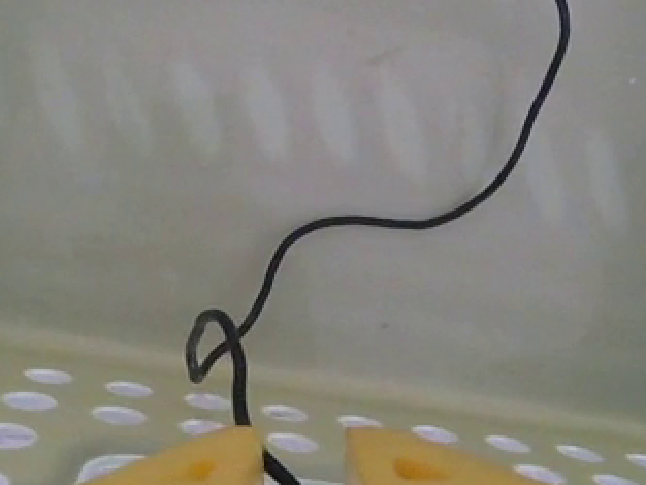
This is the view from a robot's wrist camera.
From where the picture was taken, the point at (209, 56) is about 7 in away.
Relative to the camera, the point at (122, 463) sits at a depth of 5 in.
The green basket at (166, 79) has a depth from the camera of 7 in.
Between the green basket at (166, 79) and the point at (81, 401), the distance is 3 in.
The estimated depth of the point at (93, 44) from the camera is 7 in.
